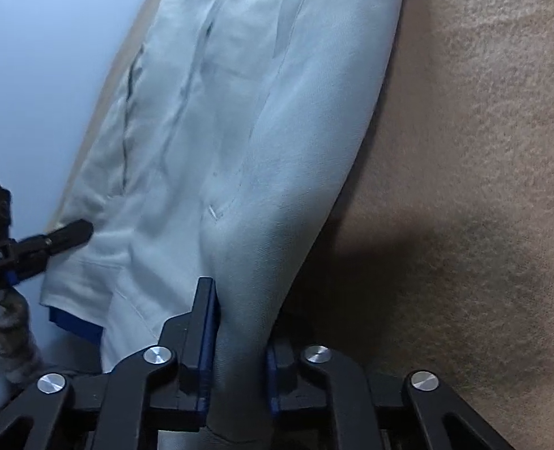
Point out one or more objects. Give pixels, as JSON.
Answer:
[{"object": "jacket", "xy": [272, 93]}]

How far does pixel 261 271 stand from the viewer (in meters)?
0.102

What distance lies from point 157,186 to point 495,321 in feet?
0.664

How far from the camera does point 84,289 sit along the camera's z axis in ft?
0.790

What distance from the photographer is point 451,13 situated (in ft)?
0.382

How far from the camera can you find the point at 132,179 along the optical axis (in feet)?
0.819

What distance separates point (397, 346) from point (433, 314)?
1.6 centimetres

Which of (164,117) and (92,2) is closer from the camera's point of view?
(164,117)

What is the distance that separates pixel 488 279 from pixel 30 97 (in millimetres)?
610

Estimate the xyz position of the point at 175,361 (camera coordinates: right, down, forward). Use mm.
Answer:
(-24, 34, 79)

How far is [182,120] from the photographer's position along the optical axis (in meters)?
0.219

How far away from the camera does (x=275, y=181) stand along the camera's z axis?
10.8cm

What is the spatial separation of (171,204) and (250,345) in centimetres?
12.5

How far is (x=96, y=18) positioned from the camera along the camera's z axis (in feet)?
1.591

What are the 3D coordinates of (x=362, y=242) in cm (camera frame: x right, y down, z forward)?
(3.3, 0.7, 13.0)

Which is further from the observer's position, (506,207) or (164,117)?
(164,117)

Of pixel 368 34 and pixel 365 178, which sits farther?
pixel 365 178

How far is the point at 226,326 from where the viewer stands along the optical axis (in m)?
0.103
